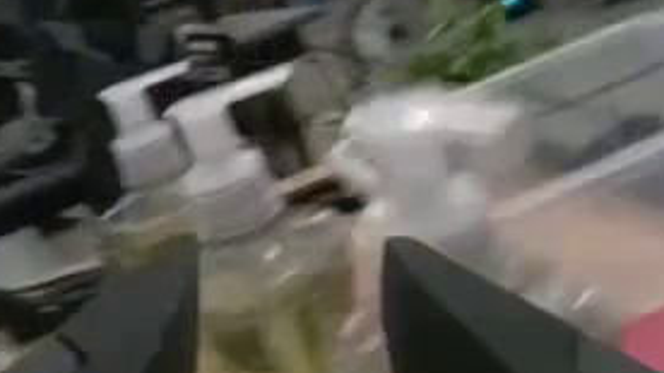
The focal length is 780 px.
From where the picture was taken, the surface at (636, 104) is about 54.9 cm away.
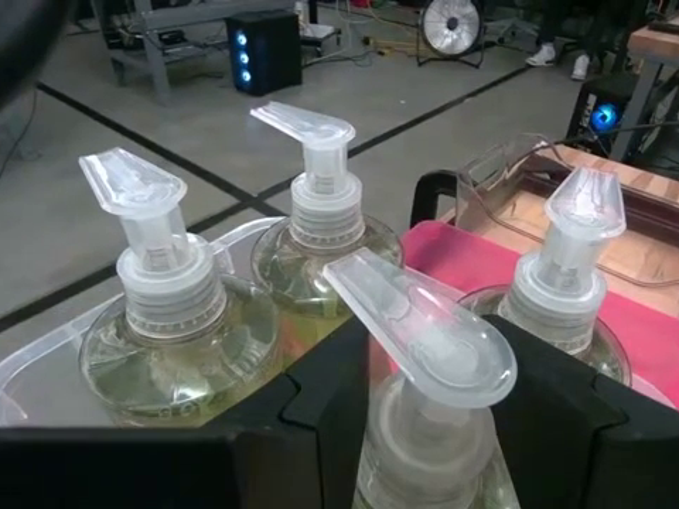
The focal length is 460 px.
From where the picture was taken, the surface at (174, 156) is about 254.9 cm away.
